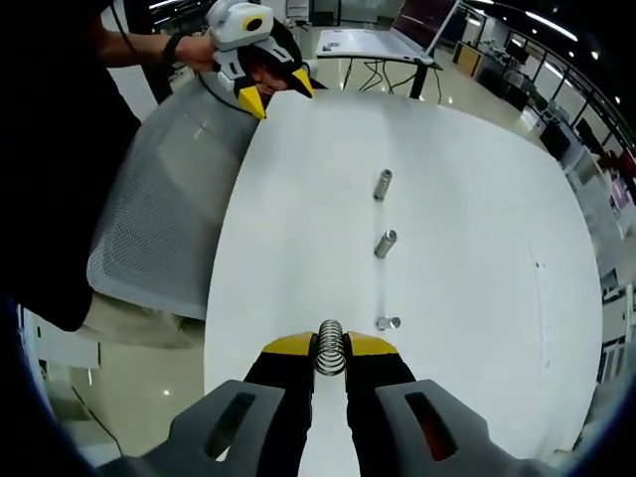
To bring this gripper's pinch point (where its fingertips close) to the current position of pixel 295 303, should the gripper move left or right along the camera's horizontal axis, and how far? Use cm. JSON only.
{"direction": "left", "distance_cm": 4.2}

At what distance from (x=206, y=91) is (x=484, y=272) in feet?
1.941

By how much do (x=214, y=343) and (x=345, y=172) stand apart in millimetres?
321

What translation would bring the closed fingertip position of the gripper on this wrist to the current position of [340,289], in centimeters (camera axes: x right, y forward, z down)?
(1.3, 12.9, -0.3)

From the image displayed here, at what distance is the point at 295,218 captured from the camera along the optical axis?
0.295 m

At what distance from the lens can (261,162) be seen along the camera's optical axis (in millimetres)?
341

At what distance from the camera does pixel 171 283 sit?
21.1 cm

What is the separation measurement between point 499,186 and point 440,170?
167mm

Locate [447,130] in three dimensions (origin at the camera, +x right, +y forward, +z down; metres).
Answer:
(0.298, 0.402, -0.274)

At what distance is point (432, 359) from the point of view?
0.705ft

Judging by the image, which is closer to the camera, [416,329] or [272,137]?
[416,329]

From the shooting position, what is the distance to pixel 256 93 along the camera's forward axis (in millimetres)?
197

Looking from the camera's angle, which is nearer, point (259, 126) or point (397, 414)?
point (397, 414)

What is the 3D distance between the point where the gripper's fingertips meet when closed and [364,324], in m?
0.124

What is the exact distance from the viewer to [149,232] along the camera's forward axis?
0.201 meters

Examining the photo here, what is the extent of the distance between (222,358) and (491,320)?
384 mm

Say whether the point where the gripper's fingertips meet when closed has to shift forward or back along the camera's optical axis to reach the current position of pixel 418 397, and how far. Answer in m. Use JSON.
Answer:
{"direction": "back", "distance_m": 0.077}

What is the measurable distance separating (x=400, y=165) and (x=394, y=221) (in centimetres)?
12.1

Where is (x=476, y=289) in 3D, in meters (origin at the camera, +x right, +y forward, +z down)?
(0.224, 0.250, 0.071)

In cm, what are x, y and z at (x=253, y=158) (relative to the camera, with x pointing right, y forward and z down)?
(-13.2, 34.6, -15.2)

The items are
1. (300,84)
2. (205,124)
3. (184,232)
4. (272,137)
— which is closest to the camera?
(300,84)

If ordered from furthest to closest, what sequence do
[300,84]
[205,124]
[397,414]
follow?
1. [205,124]
2. [300,84]
3. [397,414]

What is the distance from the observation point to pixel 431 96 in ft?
6.022

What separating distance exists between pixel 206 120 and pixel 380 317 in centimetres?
43.3

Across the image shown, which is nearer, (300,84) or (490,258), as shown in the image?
(300,84)

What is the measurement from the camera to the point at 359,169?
1.093 feet

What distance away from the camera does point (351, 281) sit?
259 millimetres
